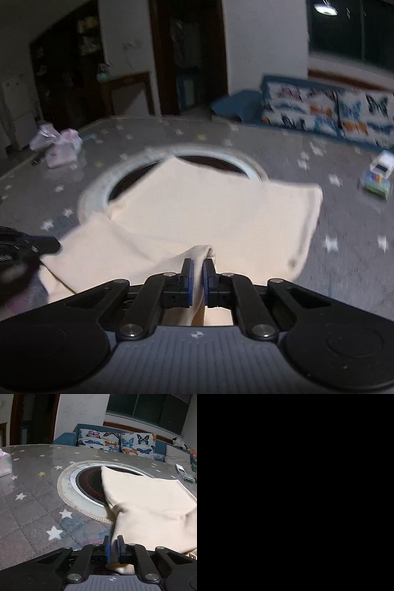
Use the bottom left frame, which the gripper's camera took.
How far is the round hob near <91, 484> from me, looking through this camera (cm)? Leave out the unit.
31.9

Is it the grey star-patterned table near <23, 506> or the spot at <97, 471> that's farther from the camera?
spot at <97, 471>

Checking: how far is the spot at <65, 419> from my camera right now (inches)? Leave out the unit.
74.5

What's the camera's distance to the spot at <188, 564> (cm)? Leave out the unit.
5.6

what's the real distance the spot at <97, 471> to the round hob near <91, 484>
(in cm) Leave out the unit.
8.6

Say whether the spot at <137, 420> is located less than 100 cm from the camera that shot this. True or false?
False

